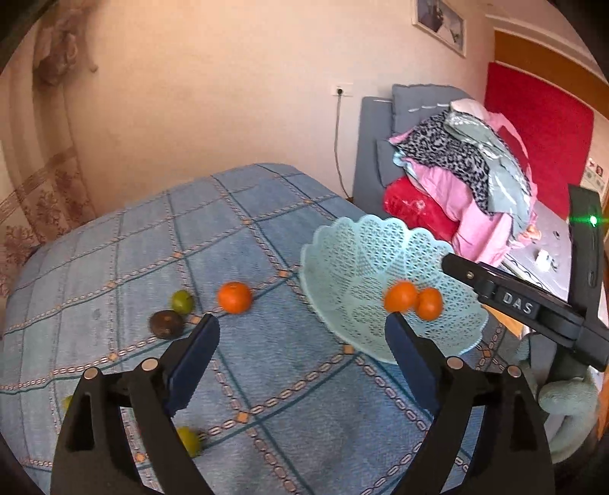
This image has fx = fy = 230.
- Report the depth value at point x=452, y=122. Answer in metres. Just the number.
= 1.055
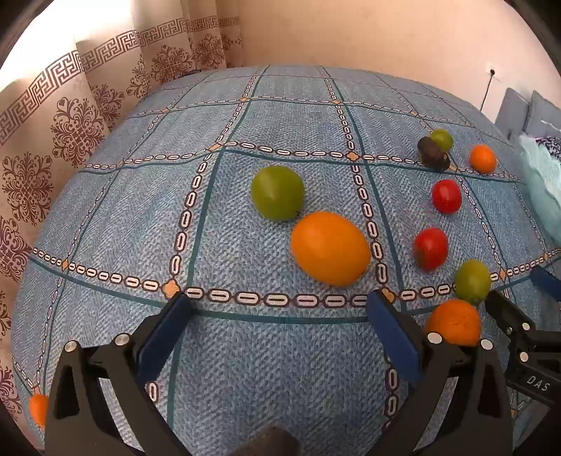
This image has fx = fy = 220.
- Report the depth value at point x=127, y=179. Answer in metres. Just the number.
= 0.174
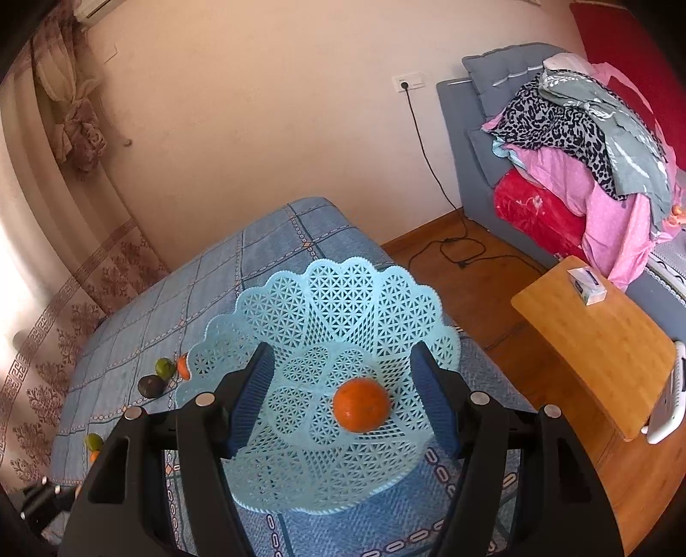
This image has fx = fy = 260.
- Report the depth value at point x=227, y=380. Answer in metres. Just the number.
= 0.085
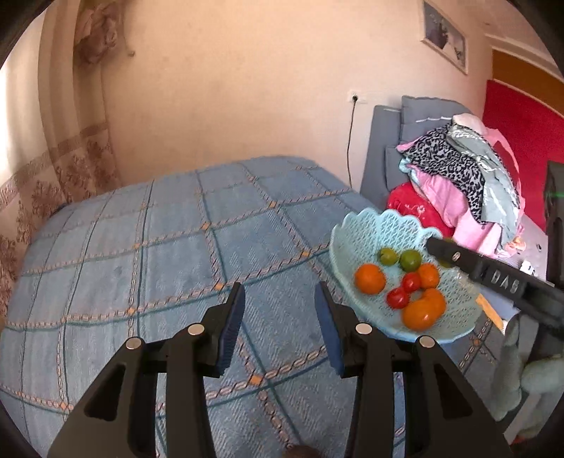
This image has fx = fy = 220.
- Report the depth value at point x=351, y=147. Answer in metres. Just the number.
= 1.453
